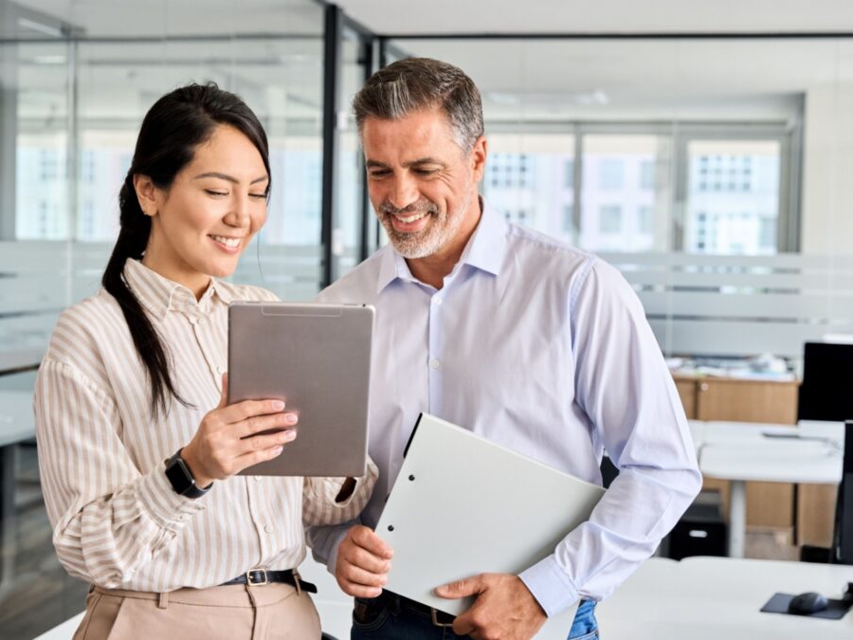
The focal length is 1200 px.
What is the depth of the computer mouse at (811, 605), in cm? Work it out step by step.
Edge pixels: (789, 603), (829, 603)
Real span ≈ 10.0 cm
Span in the image = 829 - 789 = 40 px
Distance = focal length * real span / span in the image = 1200 * 10.0 / 40 = 300.0 cm
